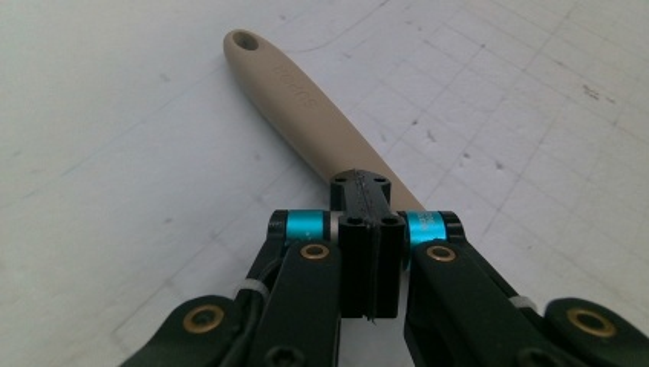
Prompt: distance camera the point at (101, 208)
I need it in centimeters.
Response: Its depth is about 11.4cm.

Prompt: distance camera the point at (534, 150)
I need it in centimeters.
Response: Its depth is about 14.3cm.

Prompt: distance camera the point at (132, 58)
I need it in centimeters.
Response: Its depth is about 14.6cm.

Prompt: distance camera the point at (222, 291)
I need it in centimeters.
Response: Its depth is about 10.6cm.

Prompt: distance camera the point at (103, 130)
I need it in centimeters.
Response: Its depth is about 12.8cm.

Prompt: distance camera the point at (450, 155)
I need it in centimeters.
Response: Its depth is about 13.8cm.

